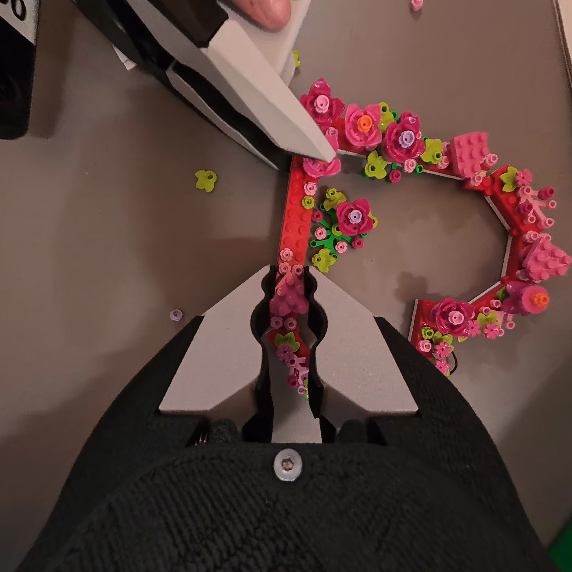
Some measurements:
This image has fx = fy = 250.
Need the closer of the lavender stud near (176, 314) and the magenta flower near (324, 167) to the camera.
the magenta flower
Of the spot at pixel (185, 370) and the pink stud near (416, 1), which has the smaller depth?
the spot at pixel (185, 370)
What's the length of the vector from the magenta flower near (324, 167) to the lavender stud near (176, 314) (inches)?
about 5.1in
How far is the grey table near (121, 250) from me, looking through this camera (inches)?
about 6.8in
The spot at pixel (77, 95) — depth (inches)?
about 6.8in
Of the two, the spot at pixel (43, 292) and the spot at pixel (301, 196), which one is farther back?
the spot at pixel (43, 292)
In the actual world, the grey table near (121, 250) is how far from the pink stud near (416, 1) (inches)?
about 10.0in
